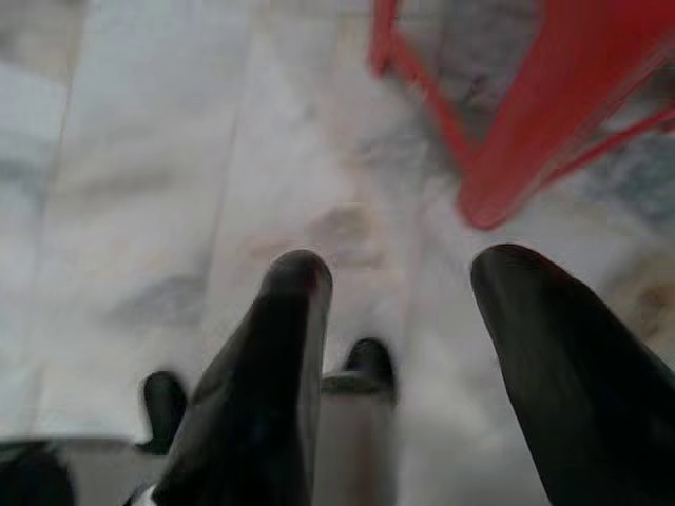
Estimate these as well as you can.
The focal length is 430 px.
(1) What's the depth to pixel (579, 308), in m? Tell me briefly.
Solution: Looks like 0.070 metres.
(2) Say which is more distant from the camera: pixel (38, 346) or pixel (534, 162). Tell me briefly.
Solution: Farther: pixel (38, 346)
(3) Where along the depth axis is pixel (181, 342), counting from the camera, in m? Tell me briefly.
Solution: 0.660 metres, roughly.
